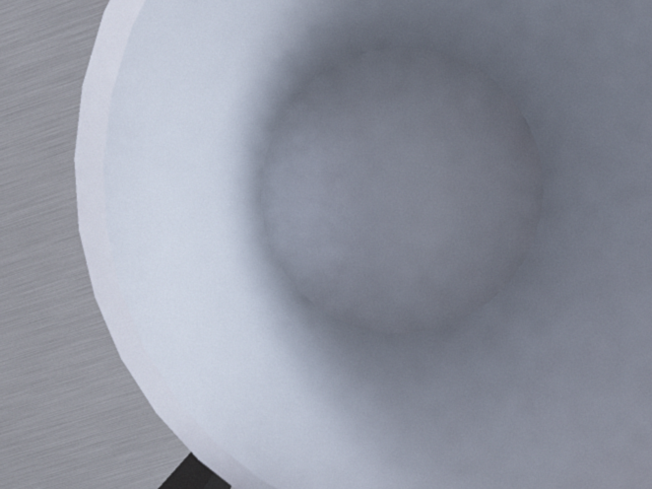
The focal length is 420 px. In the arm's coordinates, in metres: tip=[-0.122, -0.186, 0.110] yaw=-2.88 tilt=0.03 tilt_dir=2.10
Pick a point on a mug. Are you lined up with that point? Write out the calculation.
Mug: pixel (411, 245)
Where the gripper would land: (356, 404)
Error right in the image ≈ 0.016 m
Error up in the image ≈ 0.052 m
Image right, in the arm's axes = (cos(yaw), sin(yaw)) = (cos(-2.88), sin(-2.88)) = (-0.966, -0.259)
Image up, in the arm's axes = (-sin(yaw), cos(yaw)) = (0.259, -0.966)
Move = error right × image right + error up × image up = 0.016 × (-0.966, -0.259) + 0.052 × (0.259, -0.966) = (-0.002, -0.054) m
New position = tip + move = (-0.122, -0.186) + (-0.002, -0.054) = (-0.124, -0.240) m
Distance to move = √((-0.002)² + (-0.054)²) = 0.054 m
Lined up (within 0.02 m)? 0.054 ≥ 0.02, so no
